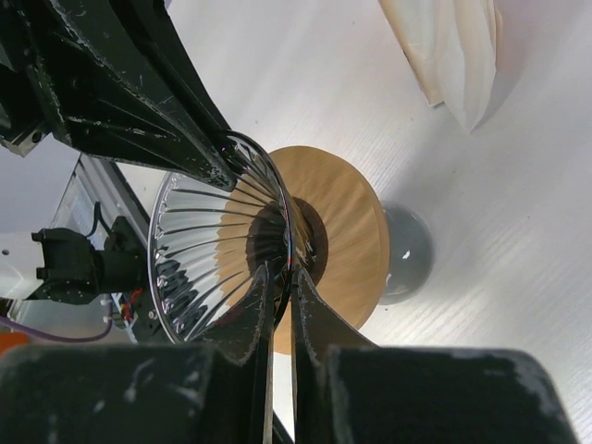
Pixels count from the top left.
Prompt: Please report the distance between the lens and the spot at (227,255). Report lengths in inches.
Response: ~8.6 in.

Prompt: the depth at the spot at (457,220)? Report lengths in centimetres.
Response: ~28.7 cm.

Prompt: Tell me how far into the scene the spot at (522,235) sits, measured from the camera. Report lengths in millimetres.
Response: ~260 mm.

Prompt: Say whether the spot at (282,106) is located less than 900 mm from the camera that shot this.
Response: Yes.

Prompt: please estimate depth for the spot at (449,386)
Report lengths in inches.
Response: ~1.3 in.

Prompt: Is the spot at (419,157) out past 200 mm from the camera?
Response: Yes.

